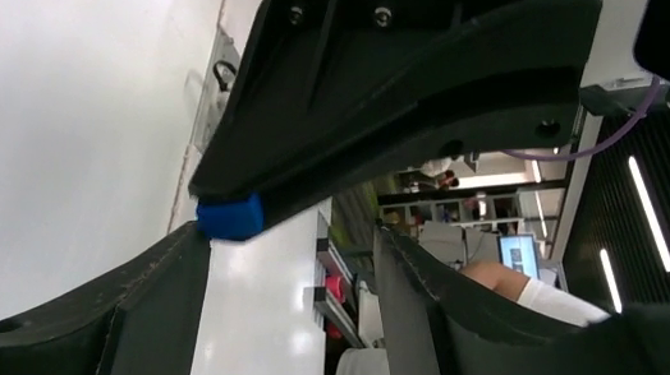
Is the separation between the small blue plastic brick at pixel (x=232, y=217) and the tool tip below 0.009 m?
No.
